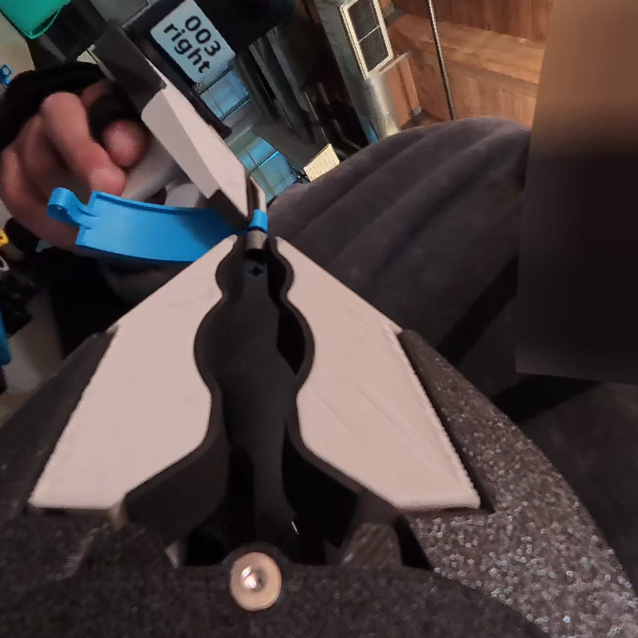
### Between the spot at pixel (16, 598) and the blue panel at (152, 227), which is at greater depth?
The blue panel at (152, 227) is the farther one.

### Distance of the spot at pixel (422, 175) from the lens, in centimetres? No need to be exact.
Roughly 35 centimetres.

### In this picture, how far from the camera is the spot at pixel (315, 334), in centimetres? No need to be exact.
Depth: 10 centimetres.

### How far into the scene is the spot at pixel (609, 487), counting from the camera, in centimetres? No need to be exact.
22 centimetres, roughly.

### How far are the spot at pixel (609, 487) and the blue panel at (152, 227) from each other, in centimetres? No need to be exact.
That's roughly 21 centimetres.

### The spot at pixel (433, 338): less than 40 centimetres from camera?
Yes.

